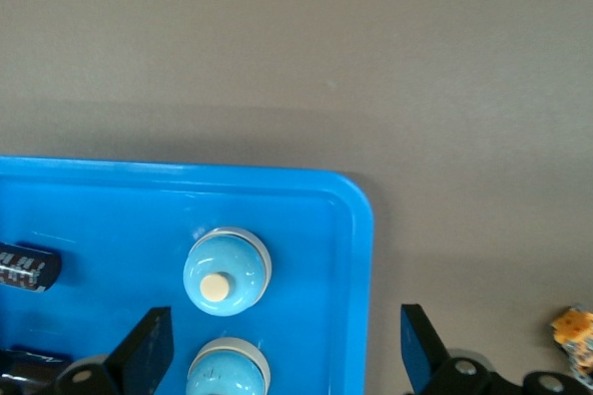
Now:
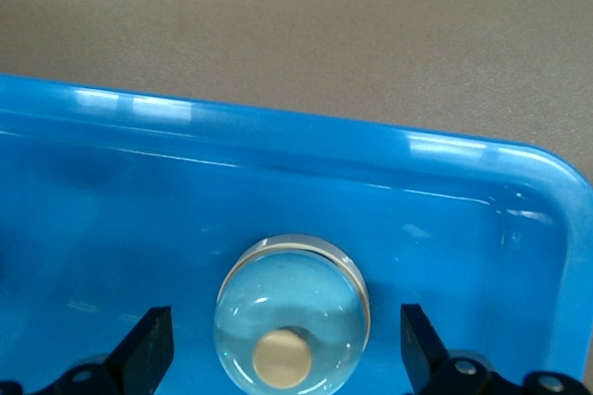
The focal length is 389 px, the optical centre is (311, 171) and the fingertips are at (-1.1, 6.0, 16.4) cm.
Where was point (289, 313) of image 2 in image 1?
[219, 265]
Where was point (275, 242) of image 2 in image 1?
[216, 231]
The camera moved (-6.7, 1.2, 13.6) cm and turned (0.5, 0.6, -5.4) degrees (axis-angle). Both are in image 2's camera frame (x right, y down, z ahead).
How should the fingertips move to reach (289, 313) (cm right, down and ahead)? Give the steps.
Match in image 1: (219, 265)
Lens distortion: small
With the camera's turn undone = (219, 265) rotated by (-0.5, -0.6, 5.4) degrees = (206, 260)
Shift in x = 206 − 289 = -83 px
Pixels from centre = 206 − 311 = -105 px
Depth = (focal length × move right − pixels from centre × move ahead) ÷ shift = (389 × (-6.7) − (-105) × 13.6) ÷ (-83) = (-2606.3 − (-1428)) ÷ (-83) = -1178.3 ÷ (-83) = 14.2 cm
Right of the camera = (x − centre x) × depth ÷ focal length = (289 − 311) × 14.2 ÷ 389 = -0.8 cm
Down from the camera = (y − centre y) × depth ÷ focal length = (313 − 171) × 14.2 ÷ 389 = 5.2 cm
From the fingertips = (right, down, depth) − fingertips = (-0.8, 5.2, 14.2) − (-1.1, 6.0, 16.4) = (0.3, -0.8, -2.2) cm
Between the fingers? yes
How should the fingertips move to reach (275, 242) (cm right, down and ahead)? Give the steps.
Match in image 1: (216, 231)
Lens distortion: small
With the camera's turn undone = (216, 231) rotated by (-0.5, -0.6, 5.4) degrees = (206, 225)
Shift in x = 206 − 275 = -69 px
Pixels from centre = 206 − 311 = -105 px
Depth = (focal length × move right − pixels from centre × move ahead) ÷ shift = (389 × (-6.7) − (-105) × 13.6) ÷ (-69) = (-2606.3 − (-1428)) ÷ (-69) = -1178.3 ÷ (-69) = 17.1 cm
Right of the camera = (x − centre x) × depth ÷ focal length = (275 − 311) × 17.1 ÷ 389 = -1.6 cm
Down from the camera = (y − centre y) × depth ÷ focal length = (242 − 171) × 17.1 ÷ 389 = 3.1 cm
From the fingertips = (right, down, depth) − fingertips = (-1.6, 3.1, 17.1) − (-1.1, 6.0, 16.4) = (-0.5, -2.9, 0.7) cm
Between the fingers? no
